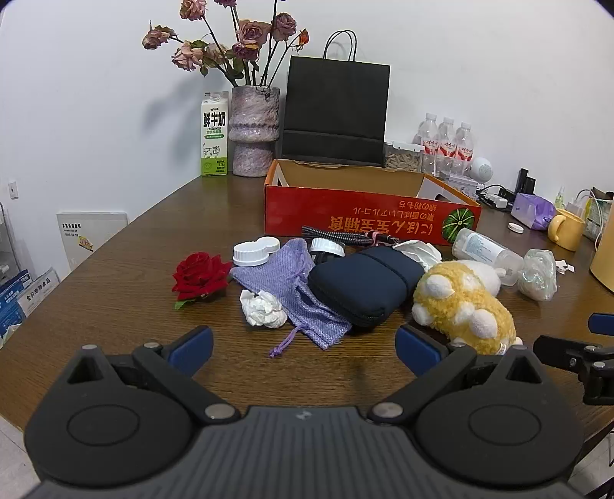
The range from the camera to the red box at (365, 219) is 14.8 inches.
From the lens, point (107, 103) is about 28.1 inches away.
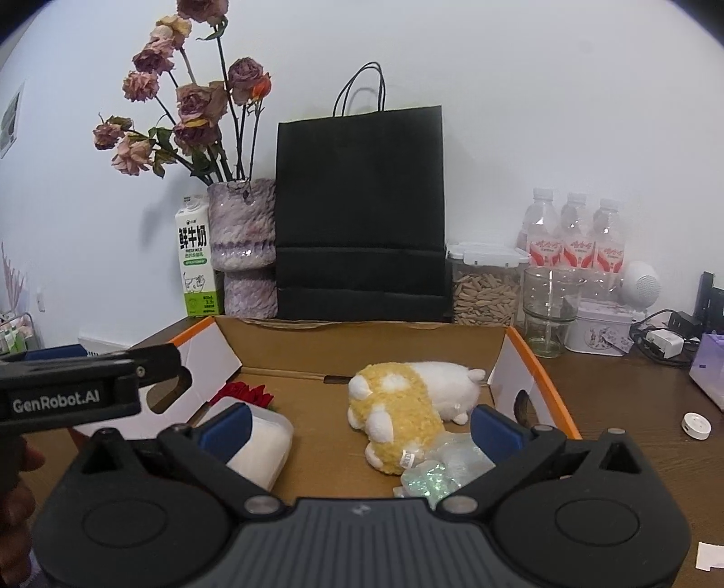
The range from the camera to point (458, 451) is 6.7 inches.
From the lens, point (452, 283) is about 18.3 inches away.
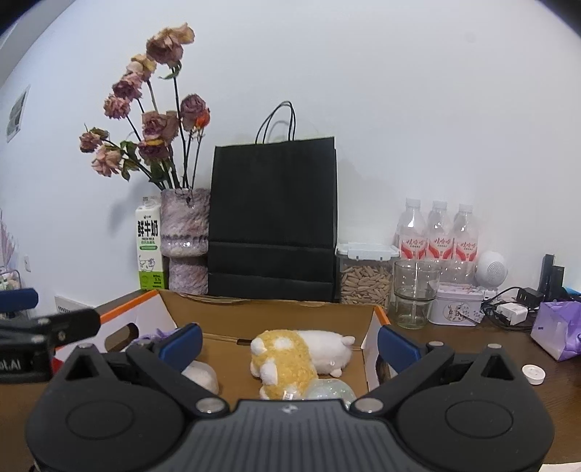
The range from the camera to the yellow-and-white plush toy at (291, 354) is 10.2 inches.
From the lens, the tin at (458, 305) is about 16.7 inches away.
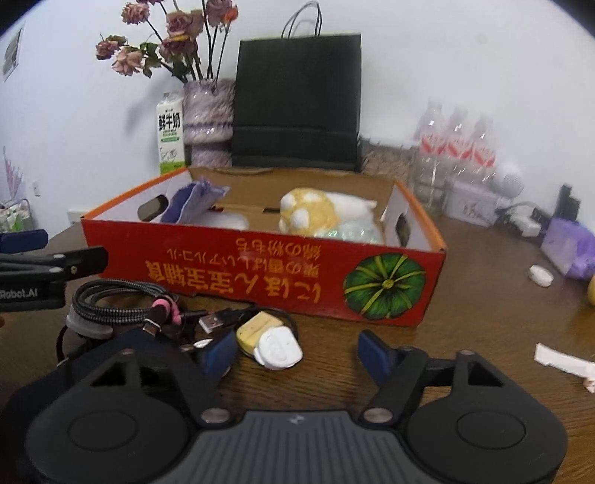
The range from the camera to the yellow plush toy at (312, 216) is 10.7 inches.
From the lens, the red cardboard box at (260, 268) is about 7.9 inches away.
